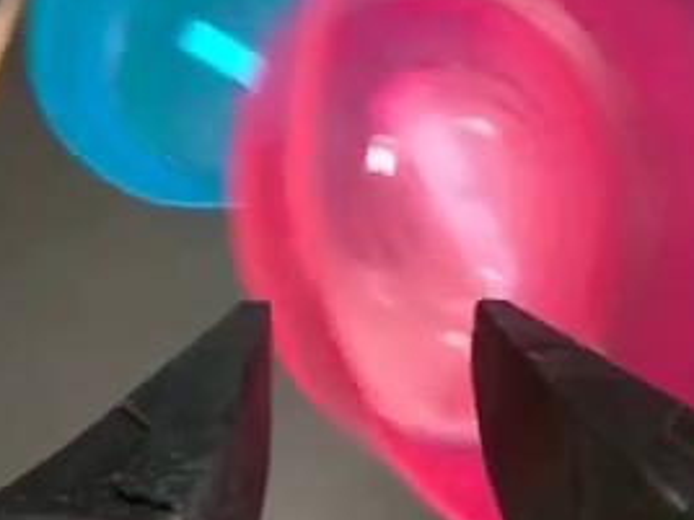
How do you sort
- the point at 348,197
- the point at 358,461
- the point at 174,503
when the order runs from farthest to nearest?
the point at 358,461, the point at 348,197, the point at 174,503

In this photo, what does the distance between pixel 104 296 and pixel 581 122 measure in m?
0.200

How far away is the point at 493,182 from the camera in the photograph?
0.163 meters

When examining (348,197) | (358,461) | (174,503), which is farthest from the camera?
(358,461)

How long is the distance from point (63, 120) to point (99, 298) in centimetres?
7.1

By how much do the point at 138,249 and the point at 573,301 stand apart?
0.611ft

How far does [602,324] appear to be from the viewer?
0.544 feet

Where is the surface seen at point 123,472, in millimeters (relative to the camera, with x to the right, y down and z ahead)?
(-17, 16, 64)

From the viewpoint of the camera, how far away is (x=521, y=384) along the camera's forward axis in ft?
0.296

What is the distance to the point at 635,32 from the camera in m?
0.160

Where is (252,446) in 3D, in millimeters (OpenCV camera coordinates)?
(-9, 18, 84)

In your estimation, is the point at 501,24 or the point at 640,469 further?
the point at 501,24

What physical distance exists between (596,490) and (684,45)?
0.360 ft

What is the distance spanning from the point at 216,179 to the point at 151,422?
0.766 ft

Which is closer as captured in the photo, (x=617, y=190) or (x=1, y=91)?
(x=617, y=190)

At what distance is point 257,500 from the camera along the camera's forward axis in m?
0.094

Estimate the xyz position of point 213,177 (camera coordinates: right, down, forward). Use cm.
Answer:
(-4.8, -3.0, 30.2)

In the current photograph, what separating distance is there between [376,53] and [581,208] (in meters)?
0.051

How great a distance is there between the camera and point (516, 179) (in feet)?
0.537

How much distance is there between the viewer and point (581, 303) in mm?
167

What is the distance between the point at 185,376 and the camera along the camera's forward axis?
8.1 centimetres

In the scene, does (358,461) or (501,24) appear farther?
(358,461)

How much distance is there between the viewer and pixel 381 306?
0.152m
